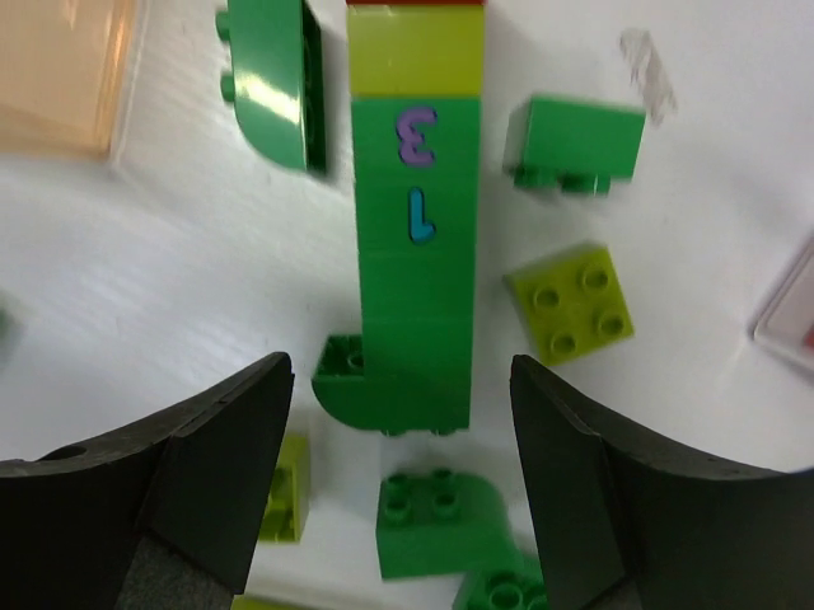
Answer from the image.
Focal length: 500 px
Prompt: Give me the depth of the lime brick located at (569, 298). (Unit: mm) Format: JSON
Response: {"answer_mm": 157}

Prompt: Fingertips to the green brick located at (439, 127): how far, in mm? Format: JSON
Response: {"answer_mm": 68}

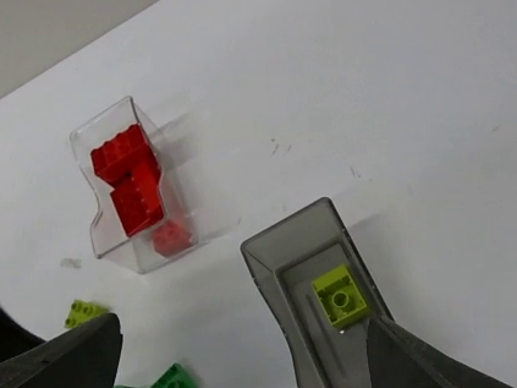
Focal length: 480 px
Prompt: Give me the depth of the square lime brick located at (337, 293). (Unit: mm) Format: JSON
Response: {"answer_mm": 383}

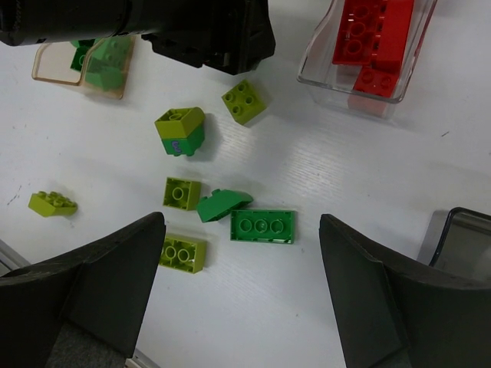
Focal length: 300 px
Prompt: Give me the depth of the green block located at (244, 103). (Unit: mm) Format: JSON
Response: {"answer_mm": 298}

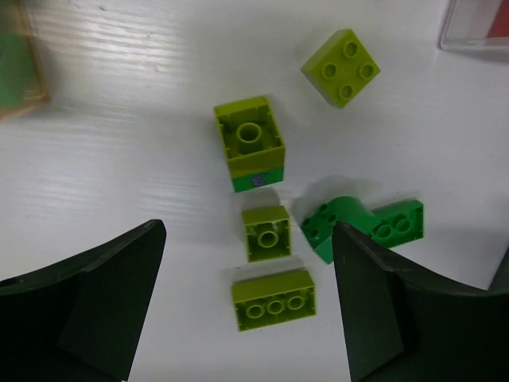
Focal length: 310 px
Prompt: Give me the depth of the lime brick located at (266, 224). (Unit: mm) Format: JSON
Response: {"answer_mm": 215}

